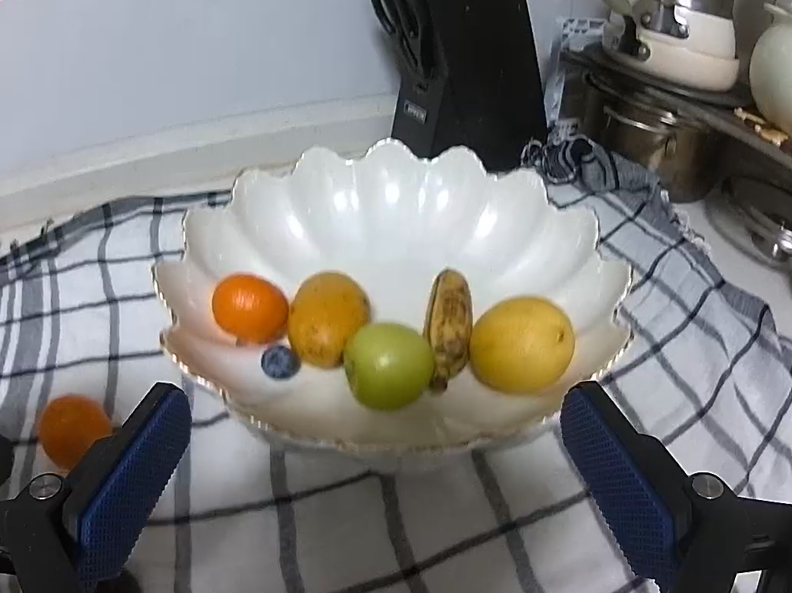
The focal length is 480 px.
Prompt: Determine the physical width of the green fruit at 387,358. Measure in cm.
Response: 4.6 centimetres

Prompt: How far is the black knife block at 481,94 from where the picture was taken, in cm?
Response: 43.7 centimetres

Prompt: the depth at the orange-yellow fruit at 251,309, in cm?
Response: 26.8 centimetres

Prompt: What's the spatial distance between the orange-yellow fruit at 251,309 and the black knife block at 481,94, in cm?
Response: 30.6 centimetres

